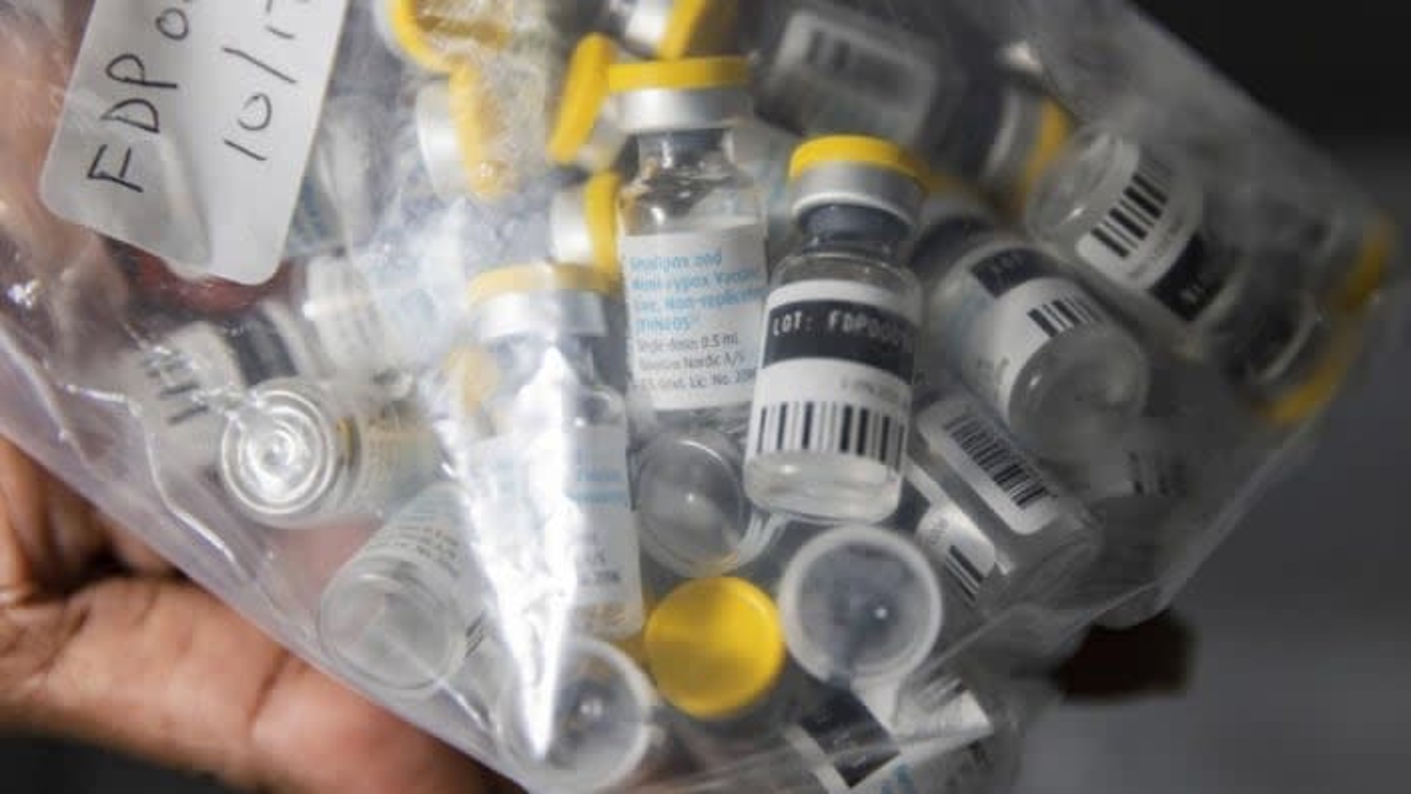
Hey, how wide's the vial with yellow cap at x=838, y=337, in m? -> Close to 0.014 m.
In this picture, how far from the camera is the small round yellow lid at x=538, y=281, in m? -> Looks like 0.215 m.
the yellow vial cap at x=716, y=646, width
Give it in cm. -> roughly 1.4 cm
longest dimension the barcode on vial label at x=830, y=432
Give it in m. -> About 0.014 m, I think.
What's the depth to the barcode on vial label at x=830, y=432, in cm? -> Estimated at 20.4 cm.
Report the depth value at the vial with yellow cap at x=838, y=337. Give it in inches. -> That's 8.1 in.
